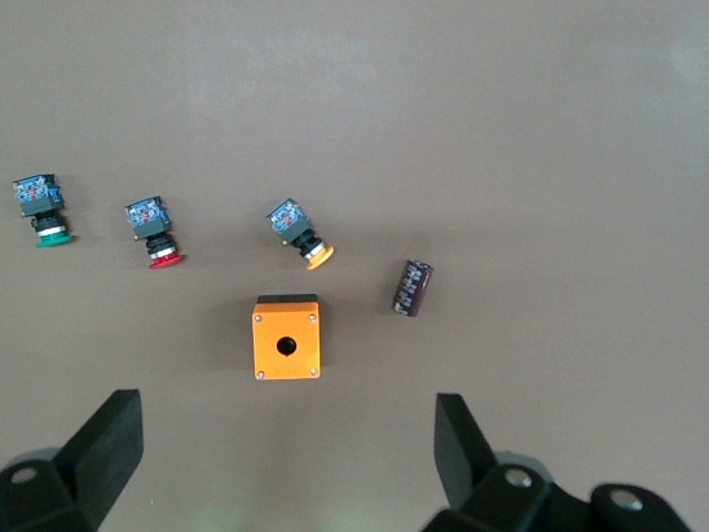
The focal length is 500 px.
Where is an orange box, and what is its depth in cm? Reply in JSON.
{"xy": [285, 319], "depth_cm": 54.4}
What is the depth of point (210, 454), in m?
0.637
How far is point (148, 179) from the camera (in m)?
0.572
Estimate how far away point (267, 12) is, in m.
0.545
